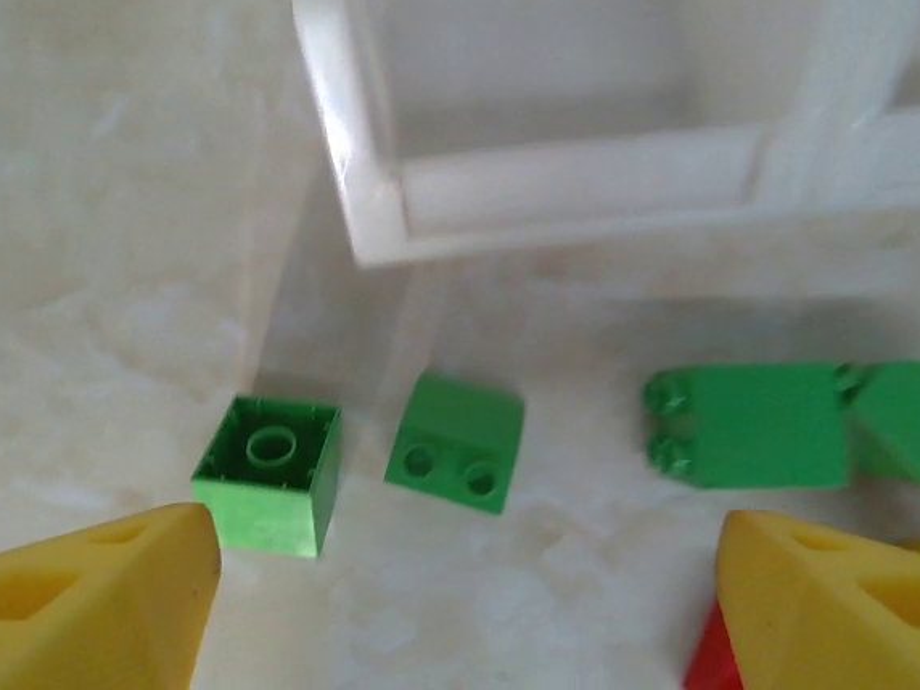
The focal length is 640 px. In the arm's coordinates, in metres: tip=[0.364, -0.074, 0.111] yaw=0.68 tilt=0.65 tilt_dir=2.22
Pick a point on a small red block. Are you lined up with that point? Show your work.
Small red block: pixel (714, 666)
Where the gripper would land, going straight down: (459, 498)
Offset right in the picture ≈ 0.070 m
Offset up in the picture ≈ -0.046 m
Picture right, in the arm's axes = (cos(yaw), sin(yaw)) = (cos(0.68), sin(0.68)) = (0.778, 0.629)
Picture up, in the arm's axes = (-sin(yaw), cos(yaw)) = (-0.629, 0.778)
Move = offset right × picture right + offset up × picture up = 0.070 × (0.778, 0.629) + (-0.046) × (-0.629, 0.778) = (0.083, 0.008) m
New position = tip + move = (0.364, -0.074) + (0.083, 0.008) = (0.447, -0.066) m
Distance to move = √(0.083² + 0.008²) = 0.083 m
Lined up (within 0.02 m)? 0.083 ≥ 0.02, so no
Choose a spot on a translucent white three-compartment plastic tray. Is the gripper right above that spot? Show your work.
Translucent white three-compartment plastic tray: pixel (531, 79)
Where the gripper would land, going straight down: (459, 498)
Offset right in the picture ≈ 0.023 m
Offset up in the picture ≈ 0.129 m
Picture right, in the arm's axes = (cos(yaw), sin(yaw)) = (cos(0.68), sin(0.68)) = (0.778, 0.629)
Picture up, in the arm's axes = (-sin(yaw), cos(yaw)) = (-0.629, 0.778)
Move = offset right × picture right + offset up × picture up = 0.023 × (0.778, 0.629) + 0.129 × (-0.629, 0.778) = (-0.063, 0.115) m
New position = tip + move = (0.364, -0.074) + (-0.063, 0.115) = (0.301, 0.041) m
Distance to move = √((-0.063)² + 0.115²) = 0.131 m
Lined up (within 0.02 m)? 0.131 ≥ 0.02, so no
